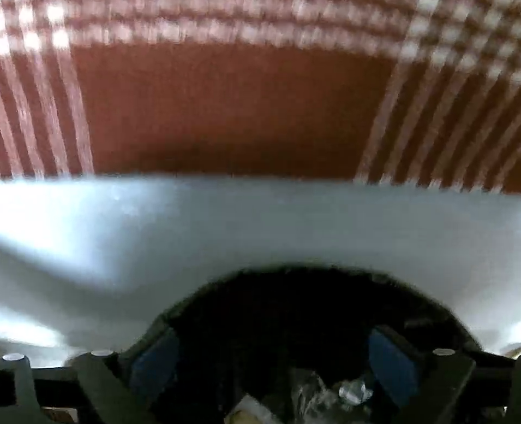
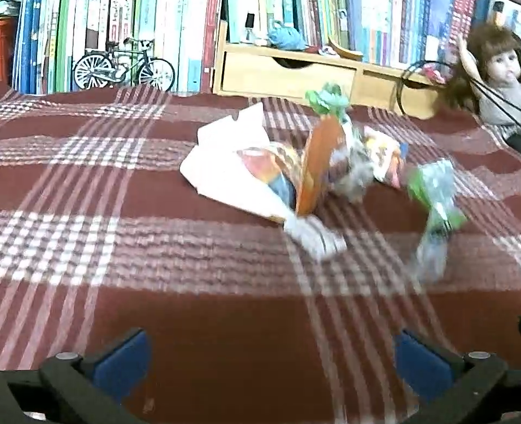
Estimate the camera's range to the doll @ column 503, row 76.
23.6 inches.

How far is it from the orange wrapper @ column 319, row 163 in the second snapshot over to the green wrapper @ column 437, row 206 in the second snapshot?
4.2 inches.

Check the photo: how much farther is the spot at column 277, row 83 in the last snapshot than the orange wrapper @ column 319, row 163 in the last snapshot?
14.5 inches.

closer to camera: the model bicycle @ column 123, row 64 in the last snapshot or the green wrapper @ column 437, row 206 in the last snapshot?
The green wrapper.

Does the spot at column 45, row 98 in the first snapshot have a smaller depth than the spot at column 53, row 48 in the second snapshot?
Yes.

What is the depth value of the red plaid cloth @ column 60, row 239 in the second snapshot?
10.0 inches.

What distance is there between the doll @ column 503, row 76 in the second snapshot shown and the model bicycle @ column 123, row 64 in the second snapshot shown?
26.0 inches.

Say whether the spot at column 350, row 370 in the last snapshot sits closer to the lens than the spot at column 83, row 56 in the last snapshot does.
Yes.

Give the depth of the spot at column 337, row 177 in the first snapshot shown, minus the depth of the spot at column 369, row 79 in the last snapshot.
-20.0 inches.

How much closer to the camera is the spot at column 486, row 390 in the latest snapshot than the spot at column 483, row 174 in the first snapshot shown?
4.8 inches.

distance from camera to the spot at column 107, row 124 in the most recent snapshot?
18.0 inches.

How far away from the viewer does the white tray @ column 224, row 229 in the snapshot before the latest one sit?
12.2 inches.

